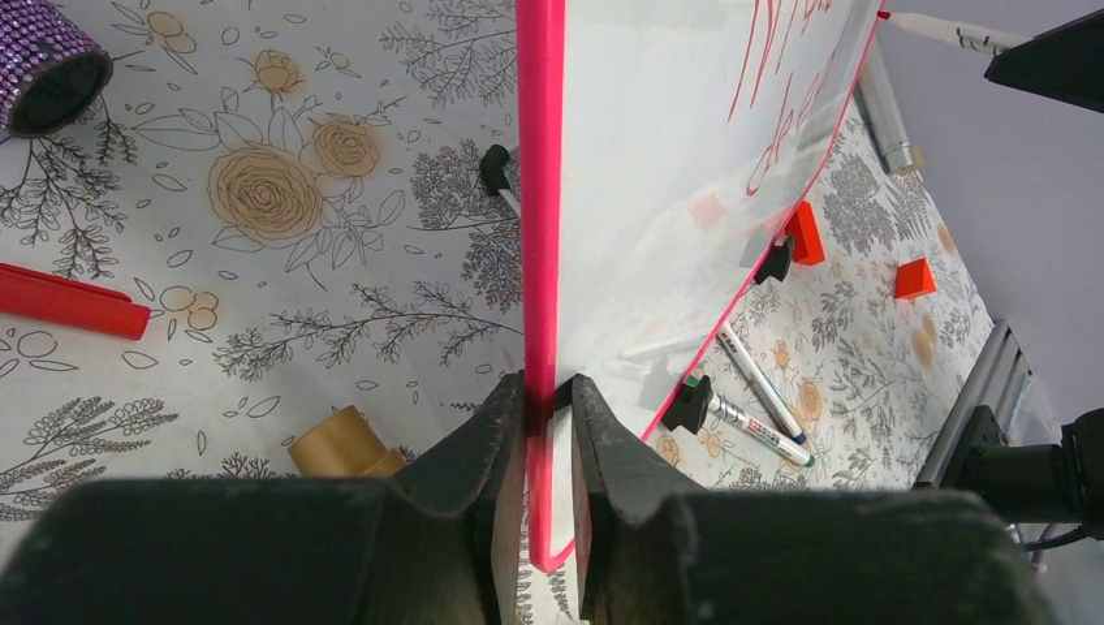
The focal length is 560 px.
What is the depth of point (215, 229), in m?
0.20
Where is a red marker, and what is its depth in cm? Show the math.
Pixel: (39, 296)
Edge pixels: (67, 324), (76, 281)
Size in pixels = sqrt((76 - 67)**2 + (324 - 281)**2) = 44 px
Actual size ~ 1.3 cm
Depth = focal length * actual size / size in pixels = 560 * 1.3 / 44 = 16.5 cm
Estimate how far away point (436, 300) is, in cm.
24.1
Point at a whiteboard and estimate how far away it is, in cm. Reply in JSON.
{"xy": [691, 100], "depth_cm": 13.7}
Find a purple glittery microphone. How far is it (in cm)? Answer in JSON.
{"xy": [55, 64], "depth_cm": 15.3}
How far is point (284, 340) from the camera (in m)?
0.20
